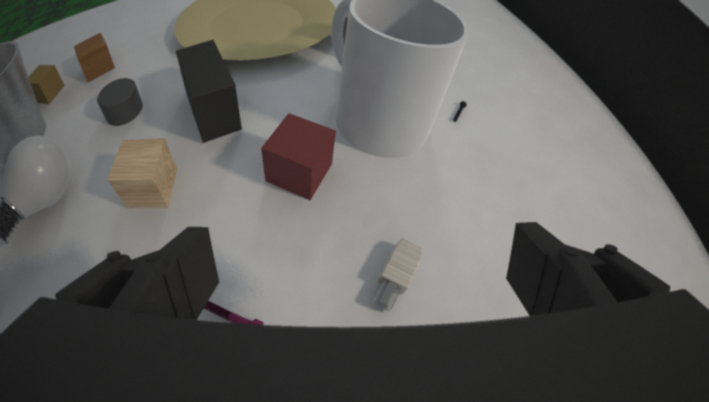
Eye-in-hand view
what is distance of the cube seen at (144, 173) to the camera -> 20.3 centimeters
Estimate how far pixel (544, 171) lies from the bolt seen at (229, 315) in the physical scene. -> 28.1 centimeters
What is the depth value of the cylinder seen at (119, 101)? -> 24.7 centimeters
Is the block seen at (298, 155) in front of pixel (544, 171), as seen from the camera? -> yes
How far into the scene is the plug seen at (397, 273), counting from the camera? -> 21.3 centimeters
